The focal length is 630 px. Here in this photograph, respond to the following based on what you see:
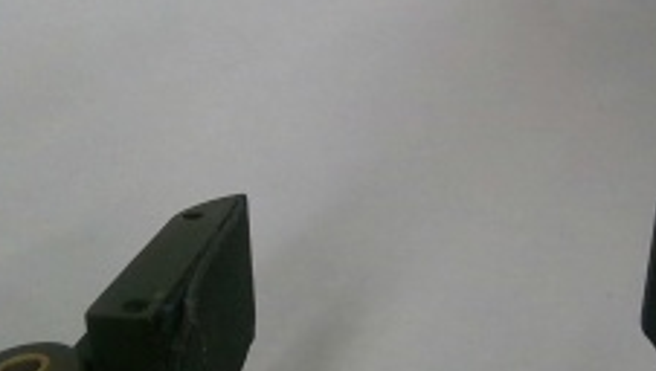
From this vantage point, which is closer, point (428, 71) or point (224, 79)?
point (224, 79)

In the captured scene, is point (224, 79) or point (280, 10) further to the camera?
point (280, 10)

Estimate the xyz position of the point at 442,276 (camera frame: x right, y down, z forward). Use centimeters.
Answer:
(3.3, 2.6, 17.7)

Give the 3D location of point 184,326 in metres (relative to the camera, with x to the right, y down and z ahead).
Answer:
(-0.017, 0.016, 0.074)

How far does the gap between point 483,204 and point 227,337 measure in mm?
122

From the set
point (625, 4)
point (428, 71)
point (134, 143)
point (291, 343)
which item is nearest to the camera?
point (291, 343)

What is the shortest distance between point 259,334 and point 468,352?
0.186 ft

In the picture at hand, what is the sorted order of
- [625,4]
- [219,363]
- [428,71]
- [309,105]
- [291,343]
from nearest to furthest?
1. [219,363]
2. [291,343]
3. [309,105]
4. [428,71]
5. [625,4]

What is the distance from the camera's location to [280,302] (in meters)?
0.161

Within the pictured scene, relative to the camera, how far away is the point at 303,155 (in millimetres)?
188

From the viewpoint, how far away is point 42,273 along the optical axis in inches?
5.97

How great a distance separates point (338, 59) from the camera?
212 millimetres

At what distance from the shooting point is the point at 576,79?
0.238 metres

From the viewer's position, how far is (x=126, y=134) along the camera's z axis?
17.7cm

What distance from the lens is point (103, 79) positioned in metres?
0.185

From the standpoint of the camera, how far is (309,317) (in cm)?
16.1

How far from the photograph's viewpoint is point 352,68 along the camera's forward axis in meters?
0.211

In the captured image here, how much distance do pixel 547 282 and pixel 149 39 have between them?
14.0cm

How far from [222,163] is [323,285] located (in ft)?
0.147

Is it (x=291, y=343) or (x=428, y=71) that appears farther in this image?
(x=428, y=71)

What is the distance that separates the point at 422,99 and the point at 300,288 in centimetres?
8.3

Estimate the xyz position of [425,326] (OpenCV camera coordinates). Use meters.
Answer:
(0.026, 0.038, 0.167)
